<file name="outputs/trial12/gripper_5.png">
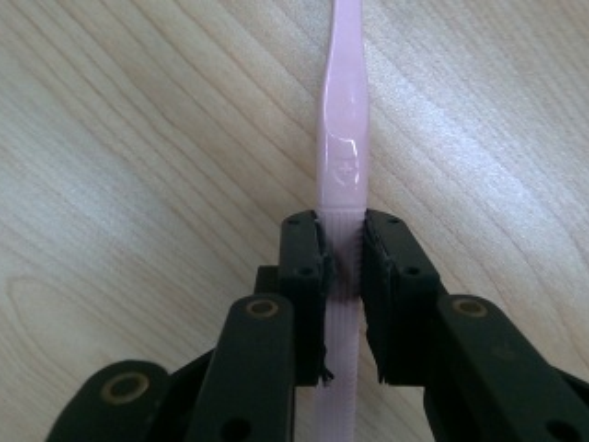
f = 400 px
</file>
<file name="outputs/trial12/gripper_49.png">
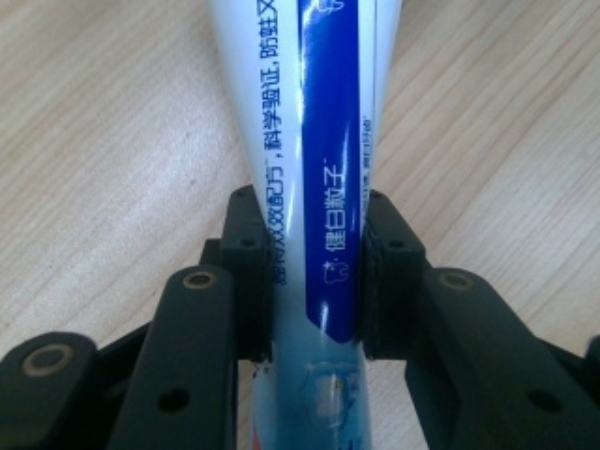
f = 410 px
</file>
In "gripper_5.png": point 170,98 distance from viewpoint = 12.0 cm
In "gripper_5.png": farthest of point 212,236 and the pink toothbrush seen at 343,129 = point 212,236
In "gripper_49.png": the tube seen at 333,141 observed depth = 8.2 cm
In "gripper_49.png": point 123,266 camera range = 13.3 cm
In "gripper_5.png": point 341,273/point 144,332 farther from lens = point 144,332
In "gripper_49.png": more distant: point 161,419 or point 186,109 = point 186,109
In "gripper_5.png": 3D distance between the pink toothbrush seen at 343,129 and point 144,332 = 9.5 cm
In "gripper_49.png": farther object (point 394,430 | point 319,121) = point 394,430
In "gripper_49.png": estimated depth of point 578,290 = 15.3 cm
